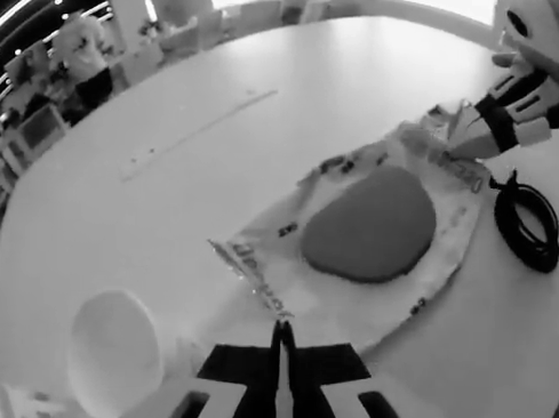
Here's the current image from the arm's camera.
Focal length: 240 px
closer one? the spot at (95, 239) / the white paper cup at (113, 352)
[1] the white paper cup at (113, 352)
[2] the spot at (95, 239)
[1] the white paper cup at (113, 352)
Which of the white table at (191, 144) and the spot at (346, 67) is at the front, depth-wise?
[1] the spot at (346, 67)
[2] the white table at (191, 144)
[2] the white table at (191, 144)
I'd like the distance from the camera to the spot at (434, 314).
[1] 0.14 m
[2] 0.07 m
[1] 0.14 m
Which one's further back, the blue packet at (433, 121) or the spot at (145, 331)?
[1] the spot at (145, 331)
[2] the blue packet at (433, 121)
[2] the blue packet at (433, 121)
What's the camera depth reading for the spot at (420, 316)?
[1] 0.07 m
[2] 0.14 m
[2] 0.14 m
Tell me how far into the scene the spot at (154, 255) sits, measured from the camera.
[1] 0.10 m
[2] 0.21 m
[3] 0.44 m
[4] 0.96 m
[2] 0.21 m
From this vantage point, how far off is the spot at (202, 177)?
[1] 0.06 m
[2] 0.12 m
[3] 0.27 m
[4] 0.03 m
[3] 0.27 m
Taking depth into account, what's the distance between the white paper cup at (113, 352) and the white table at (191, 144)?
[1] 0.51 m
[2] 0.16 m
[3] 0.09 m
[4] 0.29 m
[4] 0.29 m
